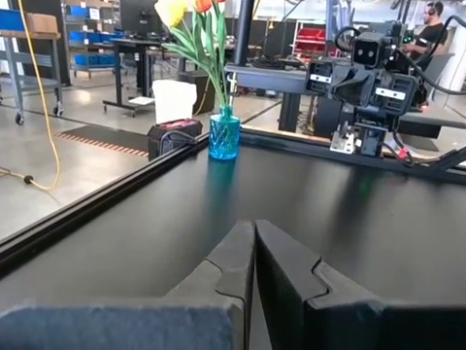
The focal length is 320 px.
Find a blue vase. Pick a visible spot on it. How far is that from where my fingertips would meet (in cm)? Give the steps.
Where the fingertips would meet: at (255, 233), depth ≈ 11.0 cm
Blue vase: at (224, 132), depth ≈ 64.4 cm
Ahead = object depth - fingertip depth = 64.4 - 11.0 = 53.4 cm
Right of the fingertips ≈ -1.3 cm
Down from the fingertips ≈ -11.1 cm
Distance = √(ahead² + right² + down²) = √(53.4² + (-1.3)² + (-11.1)²) = 54.6 cm
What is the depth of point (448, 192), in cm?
59.1
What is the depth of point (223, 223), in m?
0.434
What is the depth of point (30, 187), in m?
2.229
